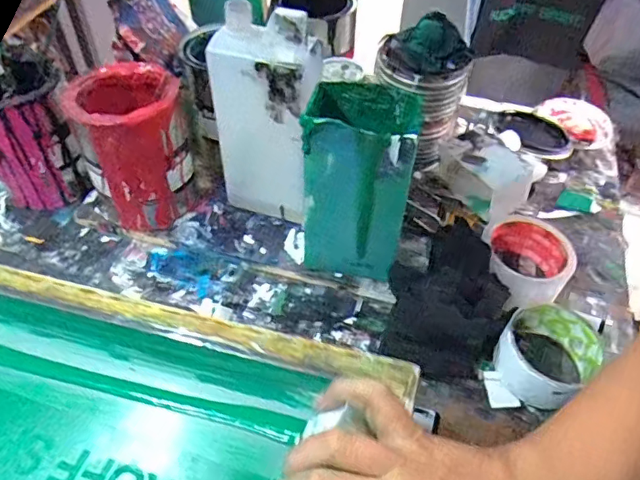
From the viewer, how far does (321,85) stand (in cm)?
43.6

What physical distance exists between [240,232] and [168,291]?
0.099 metres

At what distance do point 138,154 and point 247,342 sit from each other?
0.222 metres

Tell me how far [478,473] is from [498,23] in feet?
5.761

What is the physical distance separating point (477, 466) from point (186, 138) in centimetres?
41.0

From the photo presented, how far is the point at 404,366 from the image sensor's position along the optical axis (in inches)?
15.20

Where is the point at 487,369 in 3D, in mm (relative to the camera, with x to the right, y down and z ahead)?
(154, 119, 472)

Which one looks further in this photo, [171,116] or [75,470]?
[171,116]

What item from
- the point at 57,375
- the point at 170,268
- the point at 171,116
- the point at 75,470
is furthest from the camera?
the point at 170,268

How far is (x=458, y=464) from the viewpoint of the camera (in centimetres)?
26.7

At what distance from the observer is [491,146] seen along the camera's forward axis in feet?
1.858

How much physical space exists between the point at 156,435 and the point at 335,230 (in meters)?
0.228

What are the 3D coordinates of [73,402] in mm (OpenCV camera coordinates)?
(-204, 135, 426)

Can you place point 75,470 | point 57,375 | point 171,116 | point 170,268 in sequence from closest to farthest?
point 75,470
point 57,375
point 171,116
point 170,268

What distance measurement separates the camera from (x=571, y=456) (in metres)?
0.273

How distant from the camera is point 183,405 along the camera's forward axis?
16.39 inches

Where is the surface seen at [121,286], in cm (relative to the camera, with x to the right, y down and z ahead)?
(-20.9, 4.9, 54.2)

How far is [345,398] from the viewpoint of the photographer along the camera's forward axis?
0.275 meters

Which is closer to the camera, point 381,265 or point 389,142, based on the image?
point 389,142

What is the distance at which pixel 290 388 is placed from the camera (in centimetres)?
41.4

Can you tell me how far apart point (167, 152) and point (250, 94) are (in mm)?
109

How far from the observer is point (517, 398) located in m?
0.456

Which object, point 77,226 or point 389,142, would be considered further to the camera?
point 77,226
